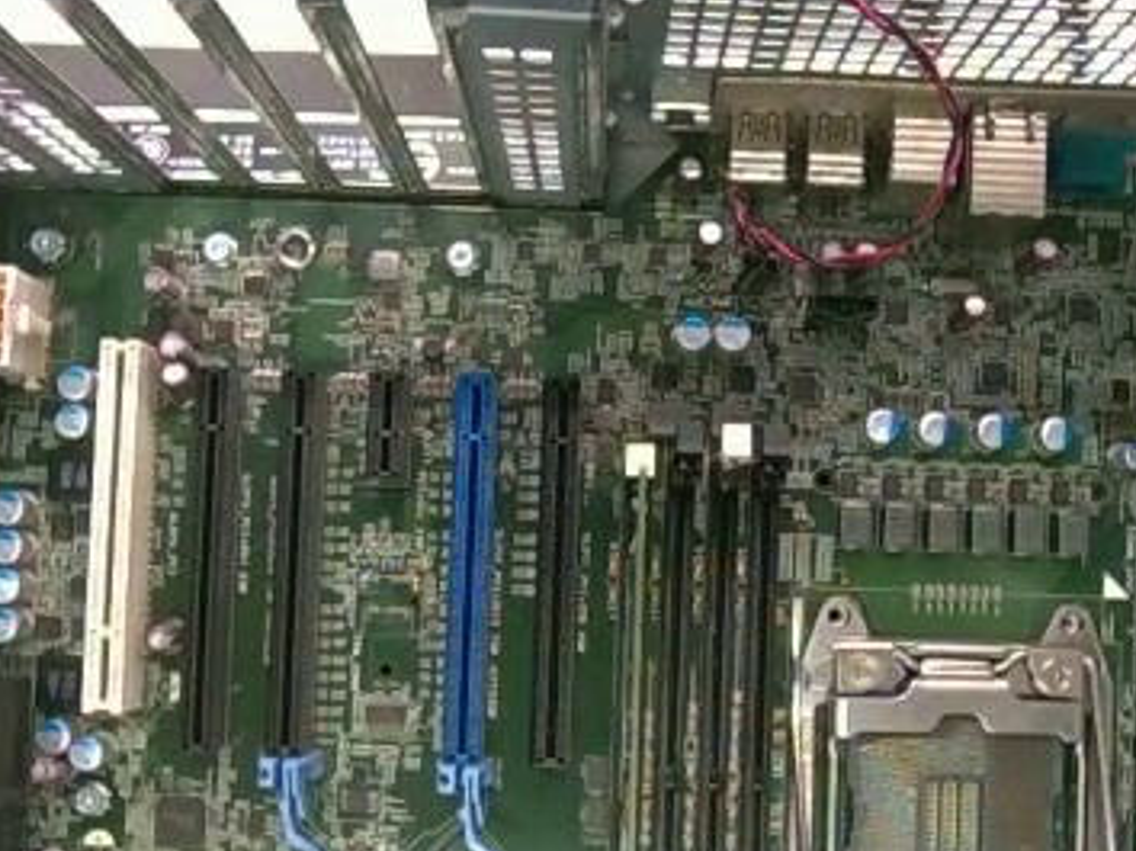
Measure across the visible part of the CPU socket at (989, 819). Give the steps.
Actual span ≈ 7.6 cm
Endpoints: (797, 815), (1115, 822)
Apparent span = √((1115 - 797)² + (822 - 815)²) = 318 px
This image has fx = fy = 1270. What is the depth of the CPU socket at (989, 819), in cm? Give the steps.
Distance from the camera = focal length · actual span / apparent span = 1270 · 7.6 / 318 = 30.4 cm
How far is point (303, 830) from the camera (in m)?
0.299
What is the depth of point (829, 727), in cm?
29.8
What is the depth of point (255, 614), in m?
0.303
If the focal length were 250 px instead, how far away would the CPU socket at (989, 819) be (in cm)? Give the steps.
Distance from the camera = focal length · actual span / apparent span = 250 · 7.6 / 318 = 6.0 cm
